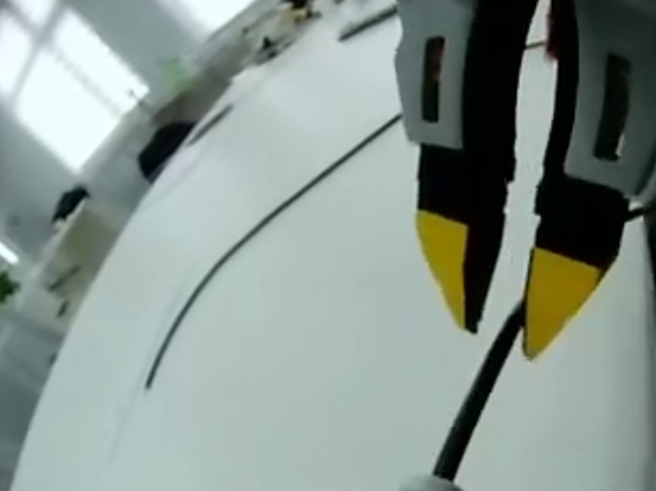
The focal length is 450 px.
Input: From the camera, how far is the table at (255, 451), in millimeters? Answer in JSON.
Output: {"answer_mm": 323}
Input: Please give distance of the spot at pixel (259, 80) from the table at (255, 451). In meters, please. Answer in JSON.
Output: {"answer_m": 1.174}
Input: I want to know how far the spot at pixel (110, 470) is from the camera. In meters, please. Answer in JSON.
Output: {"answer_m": 0.463}
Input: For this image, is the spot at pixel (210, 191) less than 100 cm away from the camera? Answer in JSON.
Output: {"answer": true}
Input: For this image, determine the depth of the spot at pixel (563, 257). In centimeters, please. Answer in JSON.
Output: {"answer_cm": 11.0}
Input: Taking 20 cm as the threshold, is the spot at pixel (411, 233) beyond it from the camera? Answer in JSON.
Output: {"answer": true}
